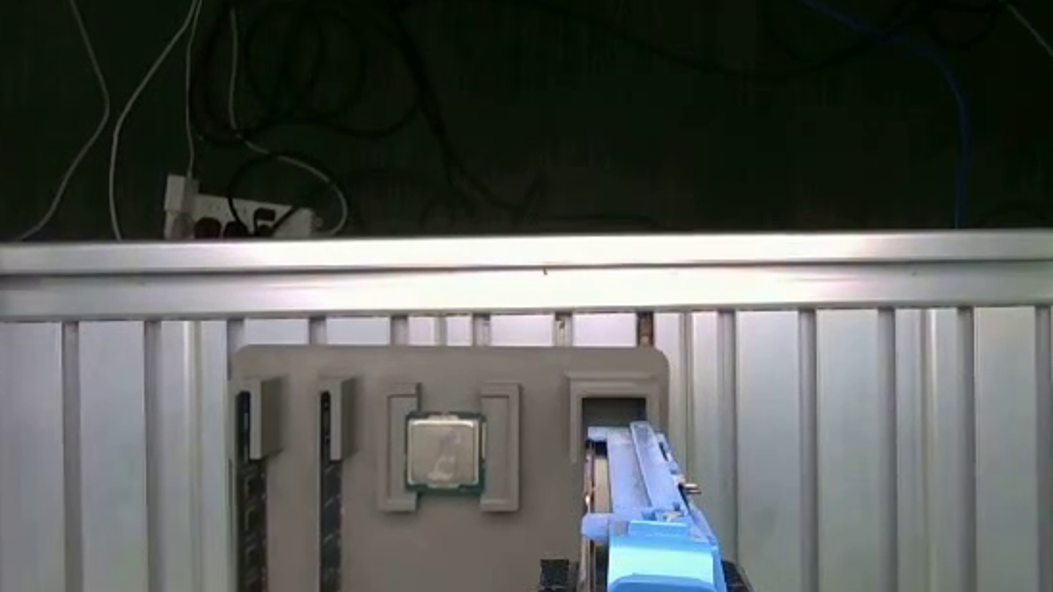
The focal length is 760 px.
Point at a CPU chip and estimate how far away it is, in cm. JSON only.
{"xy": [446, 452], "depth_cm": 34.8}
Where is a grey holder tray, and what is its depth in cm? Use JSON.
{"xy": [354, 541], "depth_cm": 35.7}
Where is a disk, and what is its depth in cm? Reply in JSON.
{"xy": [665, 585], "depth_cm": 12.1}
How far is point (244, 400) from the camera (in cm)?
33.7
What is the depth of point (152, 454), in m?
0.364
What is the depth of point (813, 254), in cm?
37.3
